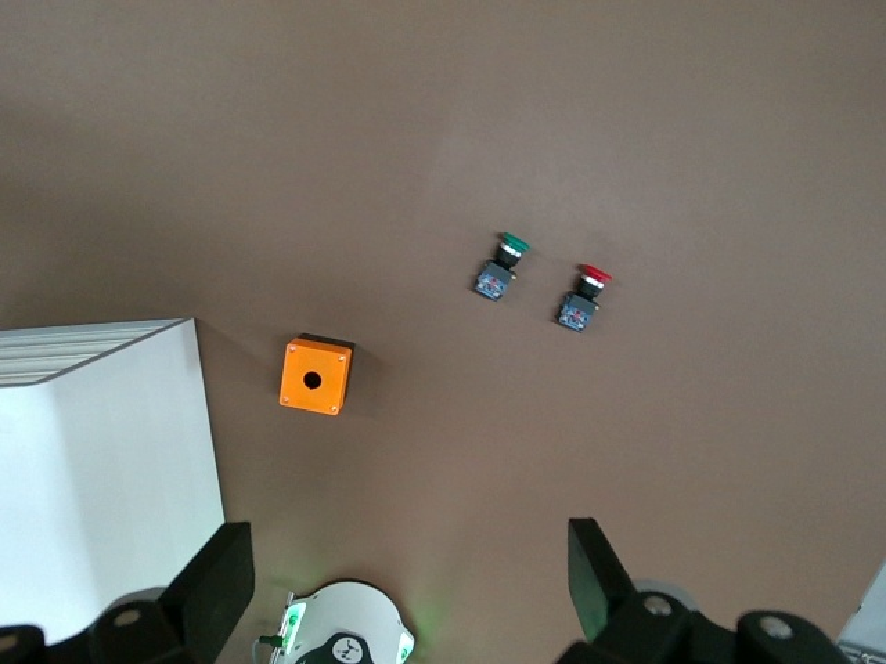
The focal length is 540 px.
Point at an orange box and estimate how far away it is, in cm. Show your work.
Pixel: (319, 360)
Opposite edges: (309, 409), (322, 337)
Span in pixels = sqrt((322 - 309)^2 + (409 - 337)^2) = 73 px
True span: about 9.0 cm
Distance from the camera = focal length * true span / span in pixels = 540 * 9.0 / 73 = 66.6 cm
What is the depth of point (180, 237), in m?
0.669
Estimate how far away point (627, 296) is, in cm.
67.4
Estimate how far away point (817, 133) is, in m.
0.627
